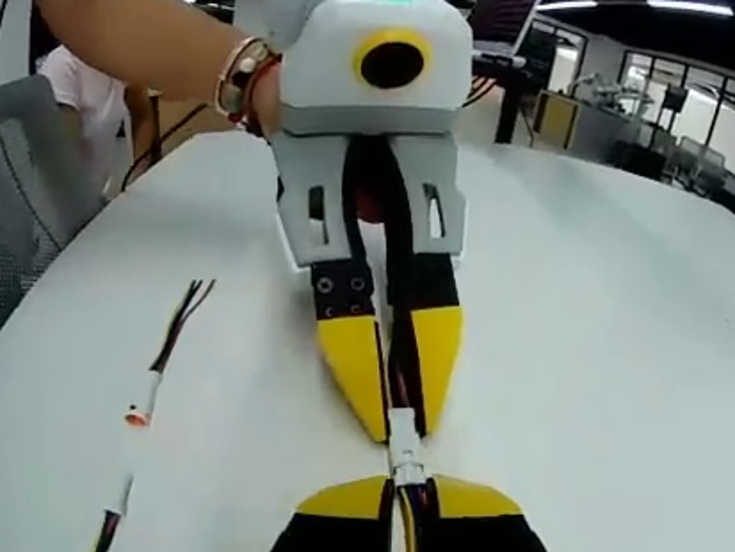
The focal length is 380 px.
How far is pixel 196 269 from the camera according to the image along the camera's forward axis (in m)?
0.223

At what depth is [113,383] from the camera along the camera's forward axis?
14.4 centimetres

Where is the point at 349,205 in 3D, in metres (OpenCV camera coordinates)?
(-0.008, -0.030, 0.156)

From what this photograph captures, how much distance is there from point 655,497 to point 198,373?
0.212m

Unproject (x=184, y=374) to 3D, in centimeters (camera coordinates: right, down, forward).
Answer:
(-8.5, 4.3, 15.3)

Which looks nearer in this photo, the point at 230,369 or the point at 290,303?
the point at 230,369

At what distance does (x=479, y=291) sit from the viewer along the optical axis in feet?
0.720

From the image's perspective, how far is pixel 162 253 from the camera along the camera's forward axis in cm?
23.7

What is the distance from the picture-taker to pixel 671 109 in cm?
283.2

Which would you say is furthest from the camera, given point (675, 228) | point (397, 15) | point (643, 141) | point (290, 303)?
point (643, 141)

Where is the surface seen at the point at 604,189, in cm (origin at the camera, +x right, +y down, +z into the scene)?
(33.8, -13.4, 45.9)

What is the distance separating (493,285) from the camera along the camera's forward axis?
0.226 m

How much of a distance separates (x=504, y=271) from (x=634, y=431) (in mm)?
136

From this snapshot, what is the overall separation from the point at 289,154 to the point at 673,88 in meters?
4.715

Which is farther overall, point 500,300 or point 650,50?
point 650,50

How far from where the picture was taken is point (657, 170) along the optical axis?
317.1 centimetres

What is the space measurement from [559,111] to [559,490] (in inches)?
174.43

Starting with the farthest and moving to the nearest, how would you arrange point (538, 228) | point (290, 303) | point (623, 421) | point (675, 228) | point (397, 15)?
point (675, 228) > point (538, 228) > point (290, 303) > point (623, 421) > point (397, 15)

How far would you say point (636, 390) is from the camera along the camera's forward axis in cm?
15.5

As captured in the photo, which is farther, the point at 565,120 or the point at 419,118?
the point at 565,120

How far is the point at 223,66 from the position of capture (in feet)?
0.649

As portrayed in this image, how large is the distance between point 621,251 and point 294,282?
28.8 centimetres

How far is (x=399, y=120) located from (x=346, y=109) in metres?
0.024
